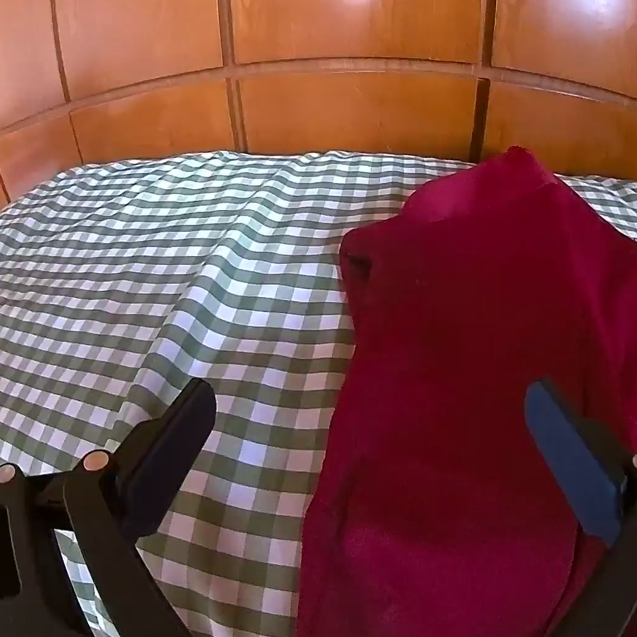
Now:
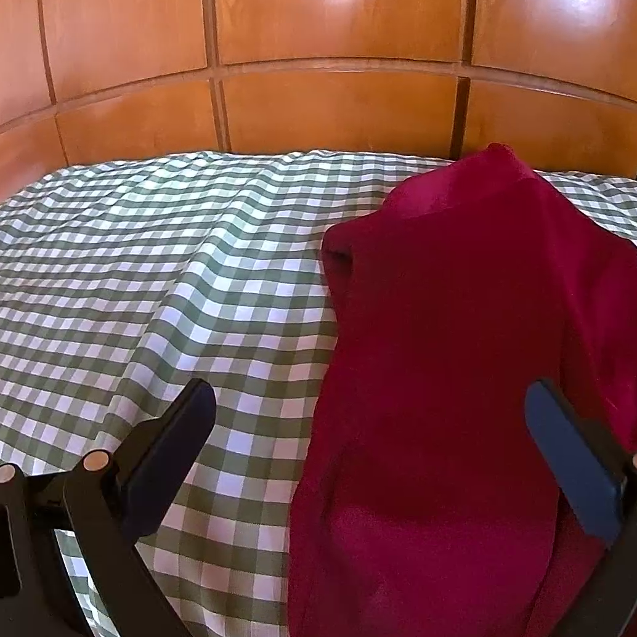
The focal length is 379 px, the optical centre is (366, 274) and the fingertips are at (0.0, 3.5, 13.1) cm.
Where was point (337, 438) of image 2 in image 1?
[351, 450]
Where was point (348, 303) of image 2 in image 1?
[365, 310]
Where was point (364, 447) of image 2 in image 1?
[378, 460]
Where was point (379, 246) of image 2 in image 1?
[398, 251]
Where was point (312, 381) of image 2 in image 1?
[328, 391]
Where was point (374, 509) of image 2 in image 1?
[387, 526]
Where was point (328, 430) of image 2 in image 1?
[343, 442]
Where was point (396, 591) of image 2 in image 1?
[406, 611]
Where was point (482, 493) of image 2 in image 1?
[502, 512]
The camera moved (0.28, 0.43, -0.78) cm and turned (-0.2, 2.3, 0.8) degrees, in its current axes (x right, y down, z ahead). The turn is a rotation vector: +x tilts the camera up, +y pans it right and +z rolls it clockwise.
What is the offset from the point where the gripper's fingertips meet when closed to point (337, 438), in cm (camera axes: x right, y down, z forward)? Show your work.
Match in image 1: (351, 450)
Lens distortion: too large to triangulate
Estimated depth ~ 18.6 cm
Right of the camera ~ -1.5 cm
Down from the camera ~ 8.6 cm
Offset = (right, down, depth) - fingertips = (-1.5, 8.6, 18.6) - (0.0, 3.5, 13.1) = (-1.5, 5.1, 5.5) cm
Would the fingertips close on that exact spot? no
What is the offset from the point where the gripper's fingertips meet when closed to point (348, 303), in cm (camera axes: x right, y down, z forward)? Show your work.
Match in image 1: (365, 310)
Lens distortion: small
Without the rotation = (365, 310) rotated by (0.2, -2.3, -0.8) degrees = (350, 309)
Disparity in y = 309 - 303 = 6 px, too small to triangulate
Estimated depth ~ 27.2 cm
Right of the camera = (x - centre x) * depth / focal length = (348 - 366) * 27.2 / 379 = -1.3 cm
Down from the camera = (y - centre y) * depth / focal length = (303 - 274) * 27.2 / 379 = 2.1 cm
Offset = (right, down, depth) - fingertips = (-1.3, 2.1, 27.2) - (0.0, 3.5, 13.1) = (-1.3, -1.4, 14.1) cm
Would the fingertips close on that exact spot? no
